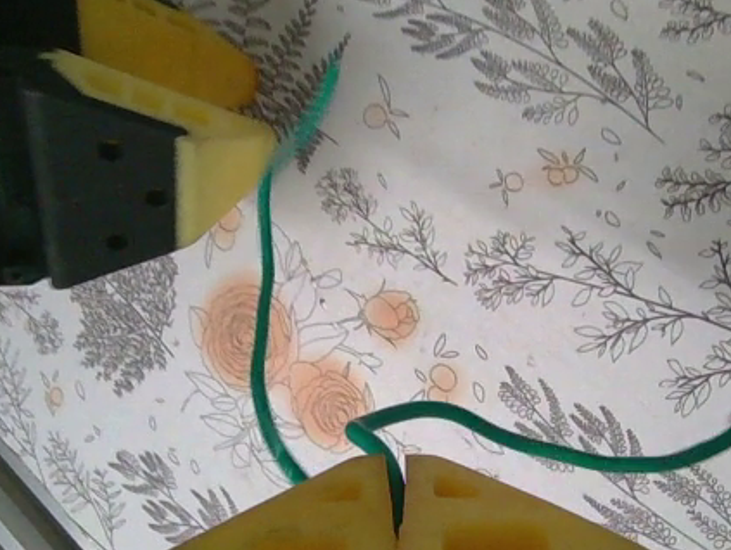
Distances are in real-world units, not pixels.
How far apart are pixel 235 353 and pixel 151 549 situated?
8.6 cm

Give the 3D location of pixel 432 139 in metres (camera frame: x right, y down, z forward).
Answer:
(0.022, -0.043, 0.213)

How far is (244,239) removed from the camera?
0.245 metres

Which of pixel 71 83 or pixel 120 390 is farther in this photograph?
pixel 120 390

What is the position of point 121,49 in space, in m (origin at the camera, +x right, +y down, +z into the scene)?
(-0.079, -0.073, 0.216)

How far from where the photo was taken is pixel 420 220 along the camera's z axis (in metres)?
0.215

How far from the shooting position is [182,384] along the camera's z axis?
0.846 ft

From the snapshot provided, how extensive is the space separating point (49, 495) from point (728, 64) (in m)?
0.304

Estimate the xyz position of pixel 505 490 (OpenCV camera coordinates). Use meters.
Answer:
(0.016, 0.025, 0.080)

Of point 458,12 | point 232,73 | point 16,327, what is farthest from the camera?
point 16,327

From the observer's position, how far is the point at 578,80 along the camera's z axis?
0.192 meters

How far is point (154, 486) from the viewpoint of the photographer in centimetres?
26.4

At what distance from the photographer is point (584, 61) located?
7.53 inches

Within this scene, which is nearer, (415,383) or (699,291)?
(699,291)

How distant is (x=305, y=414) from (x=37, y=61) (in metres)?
0.136

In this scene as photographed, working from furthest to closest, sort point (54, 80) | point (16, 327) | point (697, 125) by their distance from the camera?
point (16, 327) → point (697, 125) → point (54, 80)

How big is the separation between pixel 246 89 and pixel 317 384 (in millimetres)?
106

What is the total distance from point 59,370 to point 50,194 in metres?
0.145

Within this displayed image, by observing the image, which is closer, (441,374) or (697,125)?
(697,125)

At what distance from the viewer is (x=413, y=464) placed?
0.087m

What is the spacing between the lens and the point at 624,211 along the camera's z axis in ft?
0.615

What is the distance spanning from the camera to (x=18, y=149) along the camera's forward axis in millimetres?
160

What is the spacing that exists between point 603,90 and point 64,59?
0.145m
